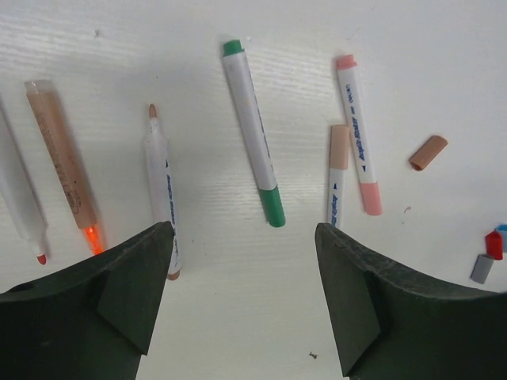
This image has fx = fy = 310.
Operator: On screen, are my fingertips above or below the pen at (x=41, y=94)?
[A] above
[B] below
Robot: [B]
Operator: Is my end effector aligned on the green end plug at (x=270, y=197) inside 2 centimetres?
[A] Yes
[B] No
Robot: [B]
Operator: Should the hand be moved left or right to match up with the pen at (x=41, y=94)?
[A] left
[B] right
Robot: [A]
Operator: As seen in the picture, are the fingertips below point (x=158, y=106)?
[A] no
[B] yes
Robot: [B]
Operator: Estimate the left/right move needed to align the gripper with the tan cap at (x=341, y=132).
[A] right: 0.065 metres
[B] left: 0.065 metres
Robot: [A]
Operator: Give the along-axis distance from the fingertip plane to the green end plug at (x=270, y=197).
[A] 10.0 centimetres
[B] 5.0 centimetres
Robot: [B]
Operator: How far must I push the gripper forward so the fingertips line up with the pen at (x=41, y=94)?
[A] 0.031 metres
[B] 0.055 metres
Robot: [B]
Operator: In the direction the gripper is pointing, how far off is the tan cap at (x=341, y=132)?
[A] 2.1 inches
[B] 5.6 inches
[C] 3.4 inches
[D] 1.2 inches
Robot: [C]
